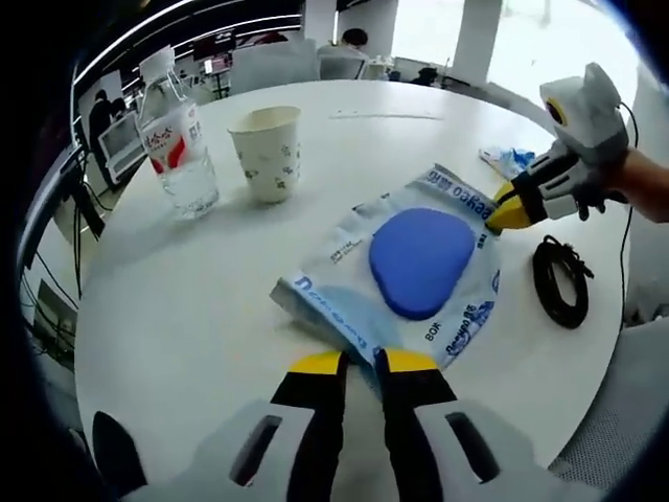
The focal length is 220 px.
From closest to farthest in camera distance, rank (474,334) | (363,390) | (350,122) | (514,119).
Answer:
1. (363,390)
2. (474,334)
3. (350,122)
4. (514,119)

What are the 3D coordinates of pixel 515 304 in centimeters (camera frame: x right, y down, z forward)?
(13.8, 4.0, 15.0)

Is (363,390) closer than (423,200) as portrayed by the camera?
Yes

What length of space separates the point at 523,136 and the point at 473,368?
2.862 feet

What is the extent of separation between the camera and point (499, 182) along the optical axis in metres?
0.272

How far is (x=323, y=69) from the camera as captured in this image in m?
1.205

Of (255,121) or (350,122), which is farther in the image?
(350,122)

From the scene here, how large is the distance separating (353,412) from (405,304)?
0.245 feet

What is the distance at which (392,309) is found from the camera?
0.140m

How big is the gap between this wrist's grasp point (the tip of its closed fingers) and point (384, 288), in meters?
0.043

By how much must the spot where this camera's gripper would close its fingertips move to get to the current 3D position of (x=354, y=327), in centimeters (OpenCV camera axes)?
(0.2, -1.0, 0.1)

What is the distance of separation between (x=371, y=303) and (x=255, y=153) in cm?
14.6

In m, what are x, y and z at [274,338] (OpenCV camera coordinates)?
(-0.051, 0.051, 0.128)

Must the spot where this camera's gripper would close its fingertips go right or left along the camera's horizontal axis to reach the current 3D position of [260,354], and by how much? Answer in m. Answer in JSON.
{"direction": "left", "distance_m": 0.057}

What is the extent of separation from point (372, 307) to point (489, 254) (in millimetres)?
122

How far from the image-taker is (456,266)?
160 mm

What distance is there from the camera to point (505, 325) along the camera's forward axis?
5.48 inches

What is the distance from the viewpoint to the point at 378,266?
0.510ft

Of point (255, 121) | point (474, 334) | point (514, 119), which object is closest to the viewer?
point (474, 334)

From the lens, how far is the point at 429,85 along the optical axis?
180.8cm

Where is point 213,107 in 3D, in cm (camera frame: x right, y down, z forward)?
(-49.7, -52.9, 52.2)

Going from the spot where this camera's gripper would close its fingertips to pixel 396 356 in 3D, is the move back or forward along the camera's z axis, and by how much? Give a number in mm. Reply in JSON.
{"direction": "back", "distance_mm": 24}

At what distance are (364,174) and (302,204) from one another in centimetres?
8.5

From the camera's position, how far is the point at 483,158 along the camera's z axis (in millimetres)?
315

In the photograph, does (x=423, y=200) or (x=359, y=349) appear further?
(x=423, y=200)

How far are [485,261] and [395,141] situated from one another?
0.237 m

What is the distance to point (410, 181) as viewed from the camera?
24.0 cm
